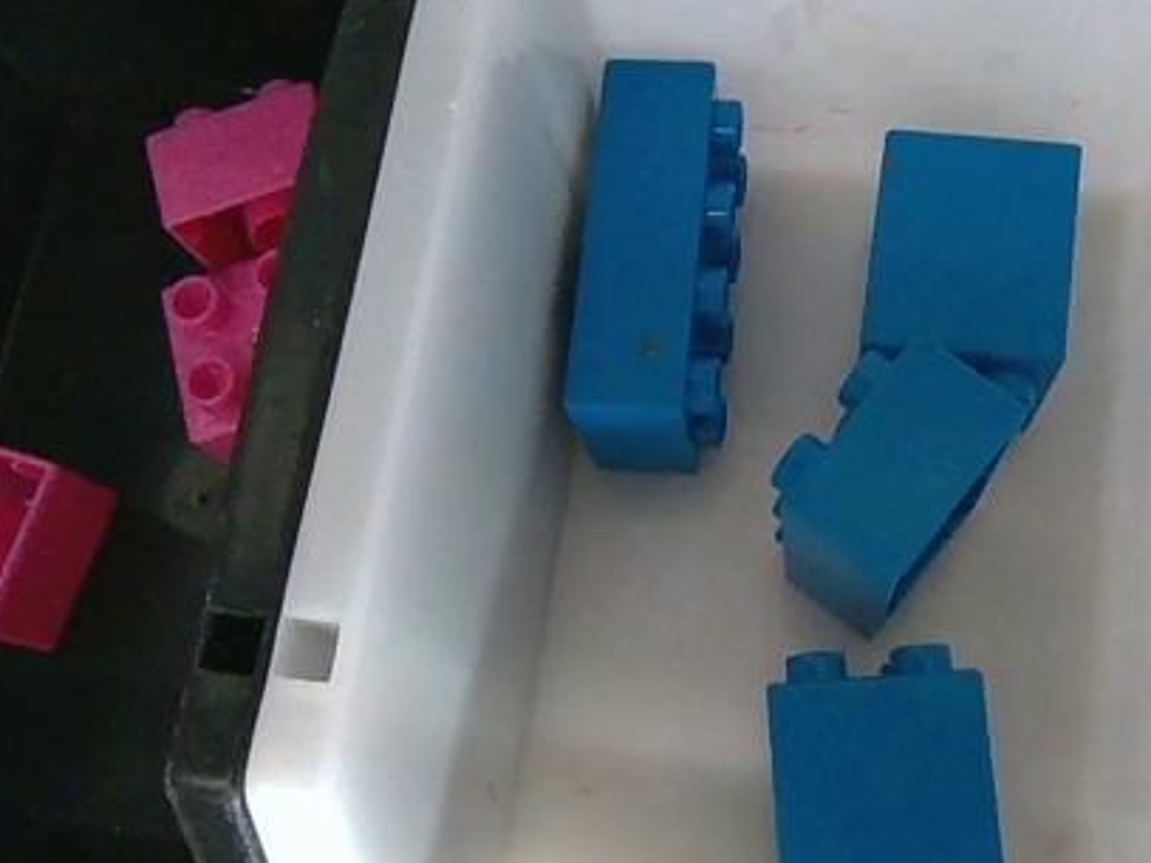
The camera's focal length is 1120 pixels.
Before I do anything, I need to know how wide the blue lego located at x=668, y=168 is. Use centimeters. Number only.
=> 2.6
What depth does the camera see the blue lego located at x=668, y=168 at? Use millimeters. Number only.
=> 181
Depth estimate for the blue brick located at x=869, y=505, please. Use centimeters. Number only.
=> 15.3
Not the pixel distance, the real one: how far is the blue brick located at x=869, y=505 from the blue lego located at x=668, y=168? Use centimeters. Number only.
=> 7.0
